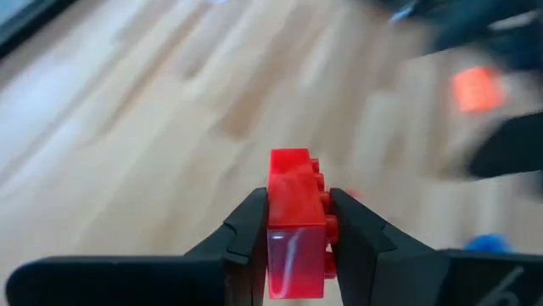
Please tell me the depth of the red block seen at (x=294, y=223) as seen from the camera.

around 86 mm

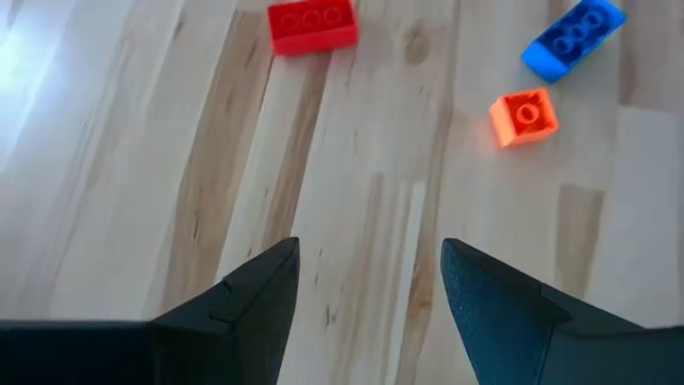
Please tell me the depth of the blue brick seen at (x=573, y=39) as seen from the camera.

around 248 mm

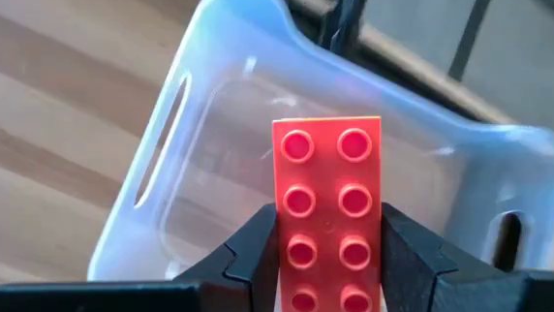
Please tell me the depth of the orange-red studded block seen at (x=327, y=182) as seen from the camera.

around 92 mm

